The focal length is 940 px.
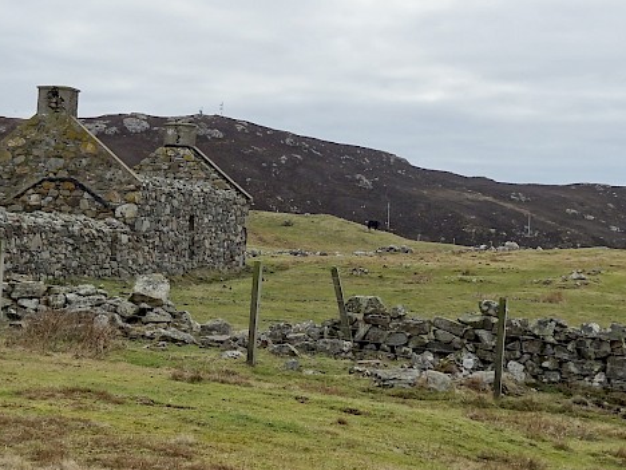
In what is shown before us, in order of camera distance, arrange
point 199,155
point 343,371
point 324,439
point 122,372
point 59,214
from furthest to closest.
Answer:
1. point 199,155
2. point 59,214
3. point 343,371
4. point 122,372
5. point 324,439

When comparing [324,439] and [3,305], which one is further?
[3,305]

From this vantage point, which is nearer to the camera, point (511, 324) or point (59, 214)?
point (511, 324)

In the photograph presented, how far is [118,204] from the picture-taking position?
120ft

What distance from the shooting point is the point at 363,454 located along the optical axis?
11.7m

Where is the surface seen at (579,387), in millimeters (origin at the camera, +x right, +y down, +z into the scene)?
(5459, 3123, 19406)

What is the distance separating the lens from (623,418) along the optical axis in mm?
17743

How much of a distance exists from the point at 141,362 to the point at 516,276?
2907cm

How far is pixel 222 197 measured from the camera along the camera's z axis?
46.4m

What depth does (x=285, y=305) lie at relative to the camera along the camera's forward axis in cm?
3114

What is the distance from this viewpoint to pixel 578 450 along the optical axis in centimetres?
1438

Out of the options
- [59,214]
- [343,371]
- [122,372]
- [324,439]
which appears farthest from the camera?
[59,214]

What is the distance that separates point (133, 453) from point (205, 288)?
1098 inches

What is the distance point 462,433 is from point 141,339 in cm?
851

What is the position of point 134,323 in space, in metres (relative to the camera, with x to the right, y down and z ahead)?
(-4.12, 2.04, 21.53)

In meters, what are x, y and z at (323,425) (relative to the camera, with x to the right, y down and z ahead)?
(0.14, 2.65, 13.10)

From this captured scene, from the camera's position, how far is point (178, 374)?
1582cm

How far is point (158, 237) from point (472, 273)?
15030 millimetres

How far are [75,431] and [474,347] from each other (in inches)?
453

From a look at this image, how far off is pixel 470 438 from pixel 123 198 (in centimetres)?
2529

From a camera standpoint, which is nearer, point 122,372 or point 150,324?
point 122,372

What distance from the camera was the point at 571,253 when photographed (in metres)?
57.3

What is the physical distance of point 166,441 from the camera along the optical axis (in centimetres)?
1072
